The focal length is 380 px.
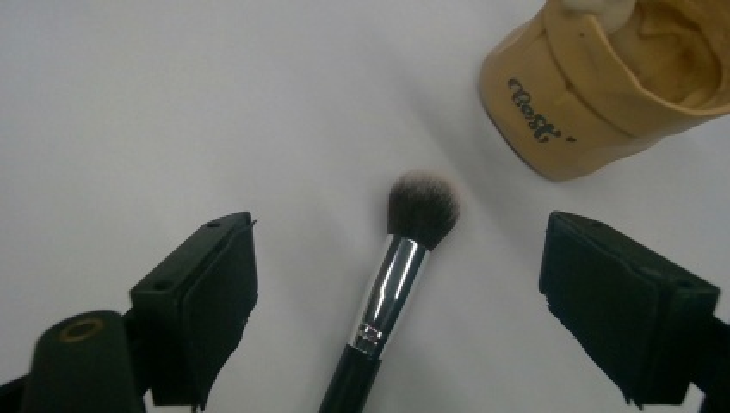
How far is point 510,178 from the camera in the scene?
0.646ft

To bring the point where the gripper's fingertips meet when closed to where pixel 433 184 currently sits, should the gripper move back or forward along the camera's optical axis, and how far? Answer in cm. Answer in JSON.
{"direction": "forward", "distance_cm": 5.4}

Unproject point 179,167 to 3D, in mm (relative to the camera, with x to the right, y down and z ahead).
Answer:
(-88, -18, 179)

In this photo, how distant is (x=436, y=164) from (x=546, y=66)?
0.220 ft

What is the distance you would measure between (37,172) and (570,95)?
0.769 feet

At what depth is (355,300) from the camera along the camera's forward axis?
174 mm

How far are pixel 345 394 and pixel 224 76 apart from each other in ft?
0.535

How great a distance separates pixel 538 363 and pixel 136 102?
23.3 cm

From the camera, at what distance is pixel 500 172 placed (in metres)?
0.197

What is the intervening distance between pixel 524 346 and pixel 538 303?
0.072 feet

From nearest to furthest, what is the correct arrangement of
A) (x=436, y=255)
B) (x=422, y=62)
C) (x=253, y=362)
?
(x=253, y=362)
(x=436, y=255)
(x=422, y=62)

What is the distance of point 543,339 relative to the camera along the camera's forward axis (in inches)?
7.05

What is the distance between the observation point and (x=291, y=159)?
0.187 m

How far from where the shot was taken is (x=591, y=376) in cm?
17.7

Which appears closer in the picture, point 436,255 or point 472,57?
point 436,255

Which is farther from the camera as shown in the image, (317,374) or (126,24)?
(126,24)

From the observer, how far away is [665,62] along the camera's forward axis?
0.170m

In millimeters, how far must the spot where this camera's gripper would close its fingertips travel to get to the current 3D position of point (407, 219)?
51

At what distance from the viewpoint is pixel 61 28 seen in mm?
190

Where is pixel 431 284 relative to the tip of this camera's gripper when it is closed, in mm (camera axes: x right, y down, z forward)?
(23, 31, 67)

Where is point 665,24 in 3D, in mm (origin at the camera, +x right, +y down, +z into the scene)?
(131, -79, 162)

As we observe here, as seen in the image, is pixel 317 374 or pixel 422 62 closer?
pixel 317 374

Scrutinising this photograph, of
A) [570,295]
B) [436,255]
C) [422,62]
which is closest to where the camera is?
[570,295]

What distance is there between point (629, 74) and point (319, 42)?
0.146m

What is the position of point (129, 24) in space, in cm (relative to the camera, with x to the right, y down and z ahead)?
(-12.3, -9.5, 19.5)

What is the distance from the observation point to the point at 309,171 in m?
0.186

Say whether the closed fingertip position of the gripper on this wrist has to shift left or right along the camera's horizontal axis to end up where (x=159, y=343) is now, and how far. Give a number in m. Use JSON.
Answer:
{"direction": "left", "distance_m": 0.041}
